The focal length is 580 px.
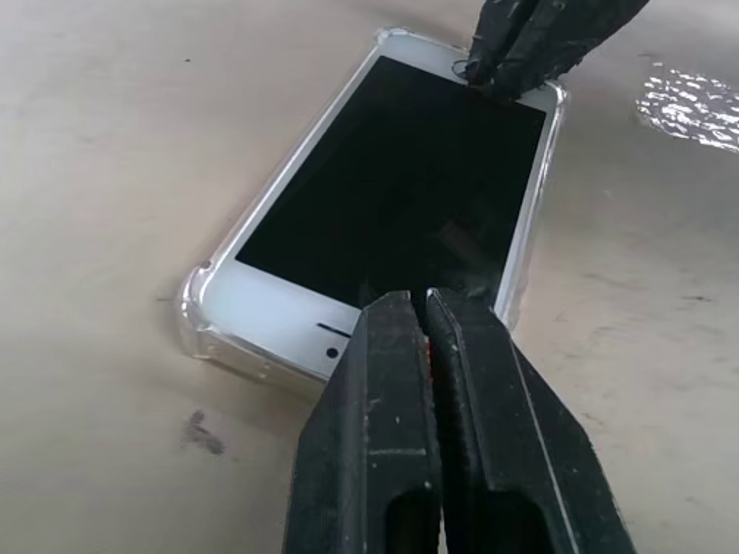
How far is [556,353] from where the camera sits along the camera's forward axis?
0.115 m

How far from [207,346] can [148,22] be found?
107mm

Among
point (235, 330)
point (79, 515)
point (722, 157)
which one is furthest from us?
point (722, 157)

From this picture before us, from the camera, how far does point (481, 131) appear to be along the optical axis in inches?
5.91

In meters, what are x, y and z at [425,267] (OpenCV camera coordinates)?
(0.012, -0.002, 0.123)

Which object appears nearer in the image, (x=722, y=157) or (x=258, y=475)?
(x=258, y=475)

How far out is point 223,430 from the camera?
3.71 inches

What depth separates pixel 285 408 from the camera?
0.099 metres

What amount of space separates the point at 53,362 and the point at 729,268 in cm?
14.7

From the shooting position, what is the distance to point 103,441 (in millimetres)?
89

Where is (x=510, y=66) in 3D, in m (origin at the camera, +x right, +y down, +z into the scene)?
(0.038, -0.056, 0.153)

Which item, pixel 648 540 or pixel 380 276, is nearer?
pixel 648 540

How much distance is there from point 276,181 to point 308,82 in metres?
0.039

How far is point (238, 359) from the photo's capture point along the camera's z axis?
0.102 m

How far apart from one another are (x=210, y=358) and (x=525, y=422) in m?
0.060

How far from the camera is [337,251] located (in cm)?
11.9

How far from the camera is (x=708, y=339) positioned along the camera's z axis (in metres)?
0.123
